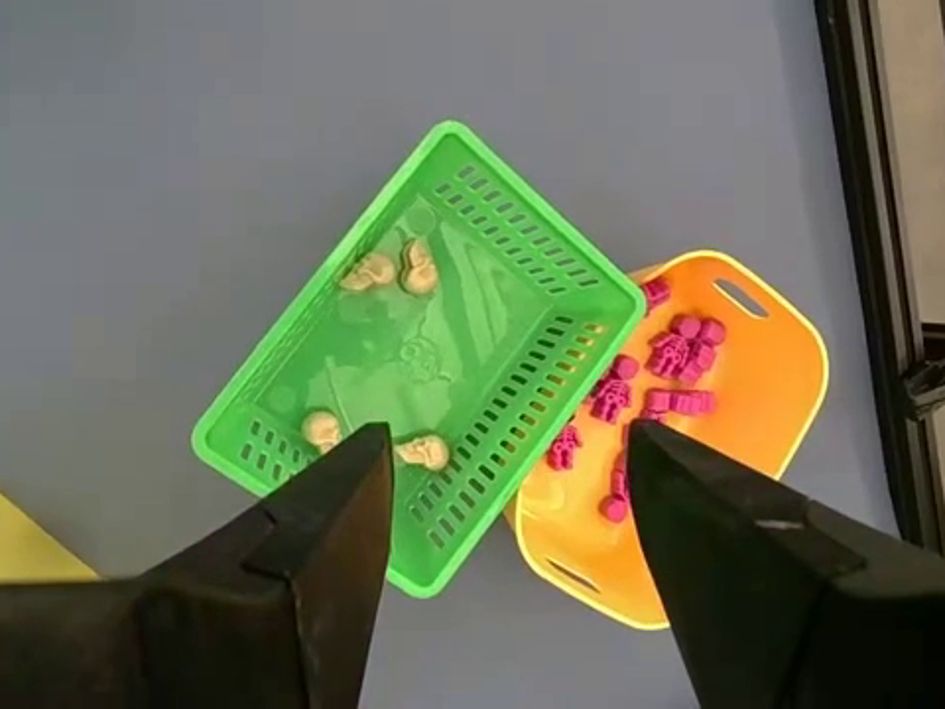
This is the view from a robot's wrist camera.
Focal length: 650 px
[INFO] Euclidean distance to the orange tray at (762, 381) from fingertips (meters): 0.247
[INFO] the green tray at (465, 363) lateral offset from jaws (meters; count right as positive): -0.002
[INFO] the green tray at (465, 363) ahead of fingertips along the tool axis (meters): 0.184
